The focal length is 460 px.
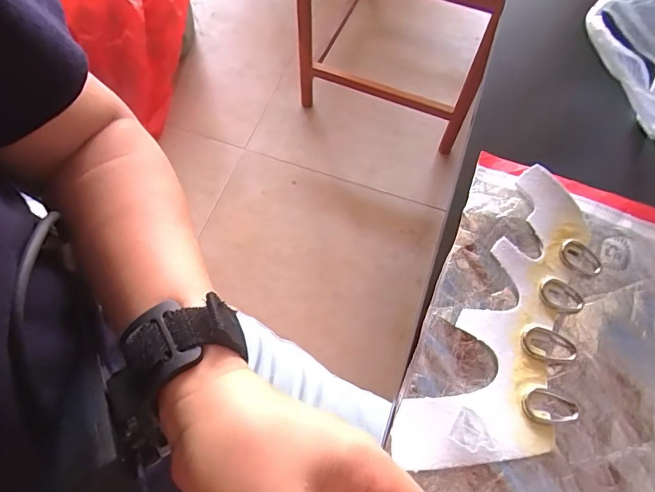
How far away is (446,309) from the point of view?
0.959 feet

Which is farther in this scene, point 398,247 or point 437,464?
point 398,247

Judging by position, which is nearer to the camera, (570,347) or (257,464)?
(257,464)

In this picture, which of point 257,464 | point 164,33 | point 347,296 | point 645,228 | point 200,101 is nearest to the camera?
point 257,464

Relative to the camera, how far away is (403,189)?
117.3cm

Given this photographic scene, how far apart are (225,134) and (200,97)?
16.4 cm

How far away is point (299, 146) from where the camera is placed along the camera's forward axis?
1237mm

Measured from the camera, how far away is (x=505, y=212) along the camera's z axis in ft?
1.049

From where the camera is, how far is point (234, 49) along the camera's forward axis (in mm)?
1391

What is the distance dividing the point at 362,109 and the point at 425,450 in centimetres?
105.4

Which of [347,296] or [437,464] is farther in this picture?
[347,296]

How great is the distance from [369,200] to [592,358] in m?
0.891

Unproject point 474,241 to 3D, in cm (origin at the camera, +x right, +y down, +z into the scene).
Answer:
(10.0, -0.3, 31.3)

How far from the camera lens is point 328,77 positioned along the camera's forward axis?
1154mm

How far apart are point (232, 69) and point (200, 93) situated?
0.116 meters

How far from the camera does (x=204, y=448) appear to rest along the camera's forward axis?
165 millimetres

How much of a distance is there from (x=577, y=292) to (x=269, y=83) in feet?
3.861

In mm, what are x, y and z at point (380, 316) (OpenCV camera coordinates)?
(119, 158, 1022)

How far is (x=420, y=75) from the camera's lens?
139.1 centimetres

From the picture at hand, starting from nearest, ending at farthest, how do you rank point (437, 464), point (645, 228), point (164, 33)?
1. point (437, 464)
2. point (645, 228)
3. point (164, 33)

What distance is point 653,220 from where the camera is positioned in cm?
32.2

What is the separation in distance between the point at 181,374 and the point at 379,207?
991mm

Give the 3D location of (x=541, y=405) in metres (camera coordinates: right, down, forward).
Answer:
(0.126, 0.094, 0.269)
